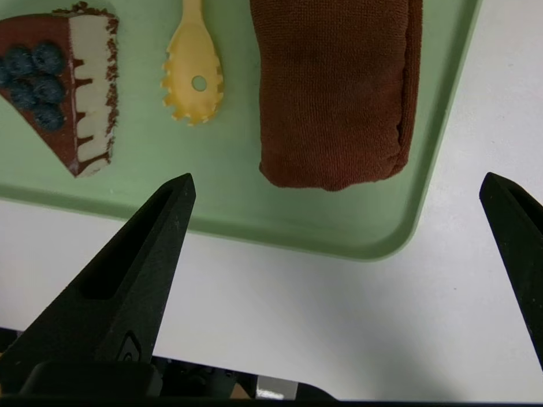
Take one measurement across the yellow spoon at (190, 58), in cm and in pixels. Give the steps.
Actual size ≈ 3.1 cm
Endpoints: (168, 58), (218, 58)
Apparent size = 218 - 168 = 50 px
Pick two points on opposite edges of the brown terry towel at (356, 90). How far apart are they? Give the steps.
Actual size ≈ 8.5 cm
Endpoints: (260, 90), (417, 90)
Apparent size = 417 - 260 = 157 px
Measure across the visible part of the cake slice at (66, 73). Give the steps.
Actual size ≈ 7.6 cm
Endpoints: (21, 114), (117, 28)
Apparent size = √((117 - 21)² + (114 - 28)²) = 129 px
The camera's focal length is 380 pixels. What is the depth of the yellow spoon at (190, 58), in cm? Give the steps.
Depth = focal length × actual size / apparent size = 380 × 3.1 / 50 = 23.6 cm
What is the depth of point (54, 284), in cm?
31.5
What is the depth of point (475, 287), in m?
0.282
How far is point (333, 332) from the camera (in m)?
0.309
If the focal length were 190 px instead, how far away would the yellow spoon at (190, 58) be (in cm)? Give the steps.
Depth = focal length × actual size / apparent size = 190 × 3.1 / 50 = 11.8 cm
